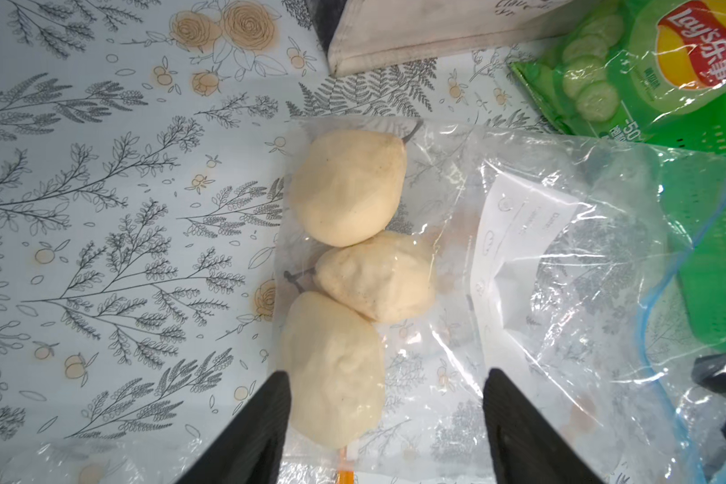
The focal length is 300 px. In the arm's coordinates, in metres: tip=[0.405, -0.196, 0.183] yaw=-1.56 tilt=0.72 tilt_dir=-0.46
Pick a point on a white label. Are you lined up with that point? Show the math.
White label: at (520, 226)
Where the gripper would land, going straight down: (322, 326)
Error right in the picture ≈ 0.110 m
Error up in the picture ≈ 0.056 m
Picture right, in the arm's axes = (cos(yaw), sin(yaw)) = (cos(-1.56), sin(-1.56)) = (0.011, -1.000)
Picture up, in the arm's axes = (-sin(yaw), cos(yaw)) = (1.000, 0.011)
Move = error right × picture right + error up × picture up = 0.110 × (0.011, -1.000) + 0.056 × (1.000, 0.011) = (0.057, -0.109) m
Target = tip + move = (0.405, -0.196) + (0.057, -0.109) = (0.462, -0.305) m
Length of the move = √(0.057² + (-0.109)²) = 0.123 m
Lined up (within 0.02 m)? 0.123 ≥ 0.02, so no
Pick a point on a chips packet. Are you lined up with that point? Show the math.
Chips packet: at (675, 47)
Where the gripper would land, going straight down: (322, 326)
Error right in the picture ≈ 0.294 m
Error up in the picture ≈ 0.212 m
Picture right, in the arm's axes = (cos(yaw), sin(yaw)) = (cos(-1.56), sin(-1.56)) = (0.011, -1.000)
Picture up, in the arm's axes = (-sin(yaw), cos(yaw)) = (1.000, 0.011)
Move = error right × picture right + error up × picture up = 0.294 × (0.011, -1.000) + 0.212 × (1.000, 0.011) = (0.215, -0.292) m
Target = tip + move = (0.405, -0.196) + (0.215, -0.292) = (0.620, -0.488) m
Length of the move = √(0.215² + (-0.292)²) = 0.363 m
Lined up (within 0.02 m)? 0.363 ≥ 0.02, so no
